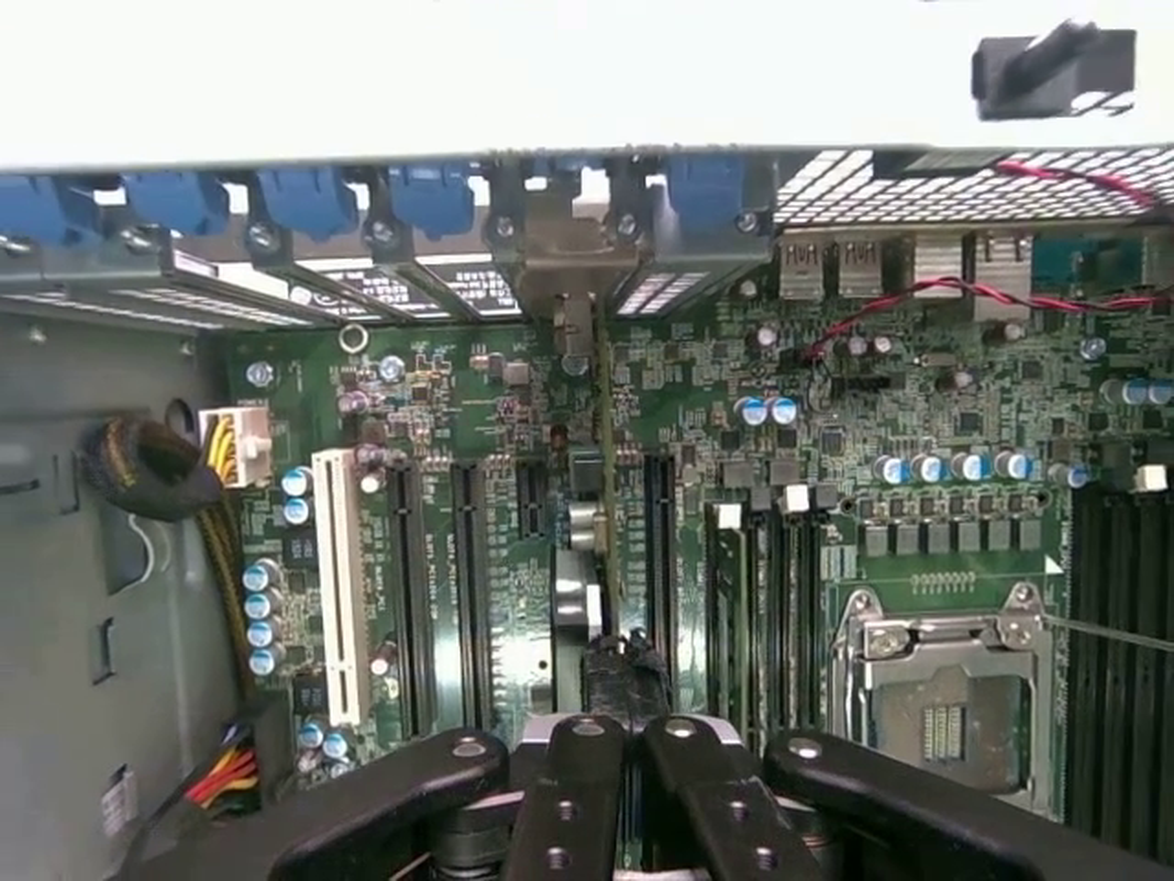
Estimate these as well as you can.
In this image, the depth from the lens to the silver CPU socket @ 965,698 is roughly 24.2 cm.
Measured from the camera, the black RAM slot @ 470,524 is 23.4 cm away.
